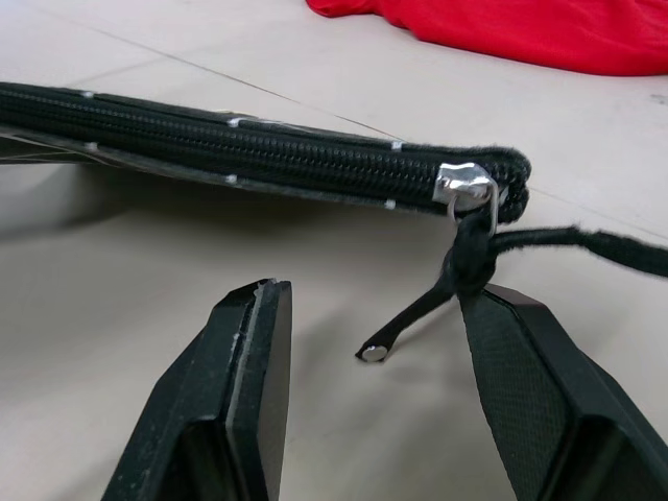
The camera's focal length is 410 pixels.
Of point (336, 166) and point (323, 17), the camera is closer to point (336, 166).
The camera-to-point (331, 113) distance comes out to 27.1 cm.
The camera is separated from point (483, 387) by 8.4 cm.
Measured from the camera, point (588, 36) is 33.8 cm away.
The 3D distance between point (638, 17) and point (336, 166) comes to 37.9 cm.
